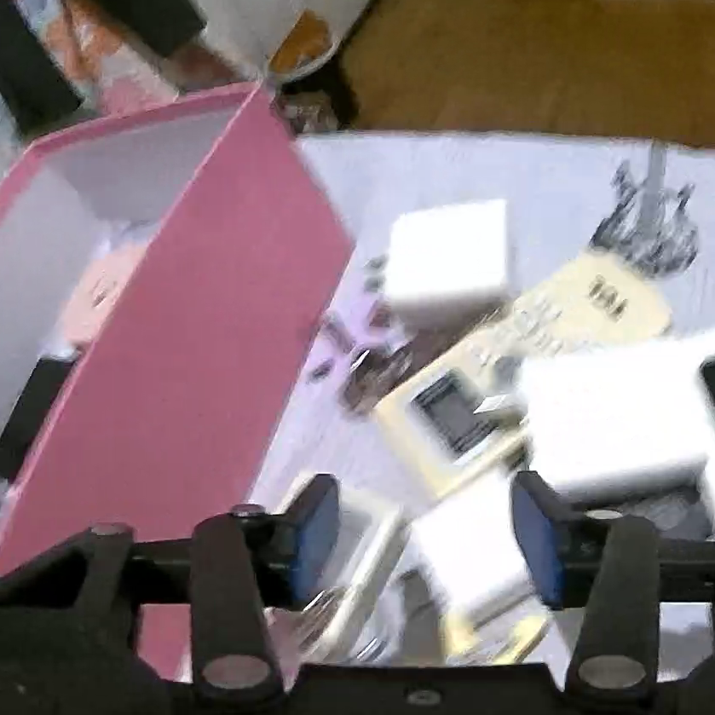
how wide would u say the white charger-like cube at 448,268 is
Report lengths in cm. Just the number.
5.5
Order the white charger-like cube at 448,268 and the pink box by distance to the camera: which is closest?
pink box
